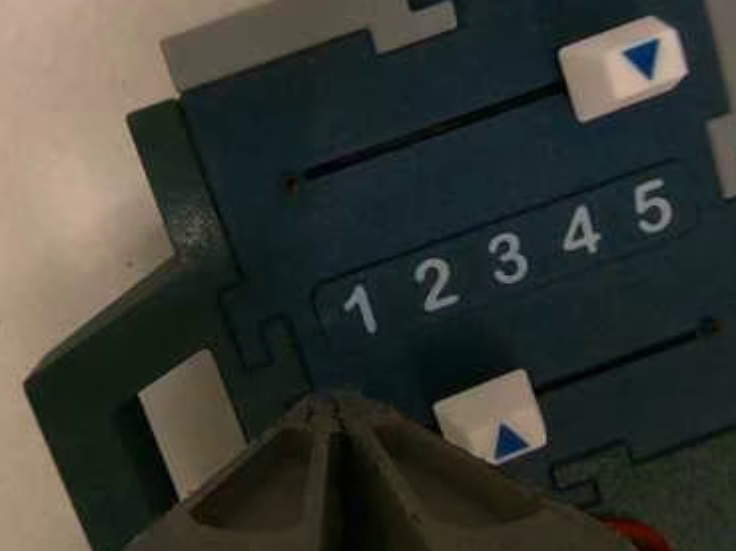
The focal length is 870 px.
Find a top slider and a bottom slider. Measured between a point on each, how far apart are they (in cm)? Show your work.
Top slider: pixel (621, 64), depth ≈ 14.5 cm
Bottom slider: pixel (491, 422), depth ≈ 15.5 cm
Offset in the image plane ≈ 6.5 cm
Depth offset = 15.5 − 14.5 = 1.0 cm
Distance = √(offset in the image plane² + depth offset²) = √(6.5² + 1.0²) = 6.6 cm
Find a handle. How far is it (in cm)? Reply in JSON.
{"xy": [122, 394], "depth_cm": 16.6}
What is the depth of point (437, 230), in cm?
16.3
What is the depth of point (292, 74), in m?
0.157
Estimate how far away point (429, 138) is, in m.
0.160
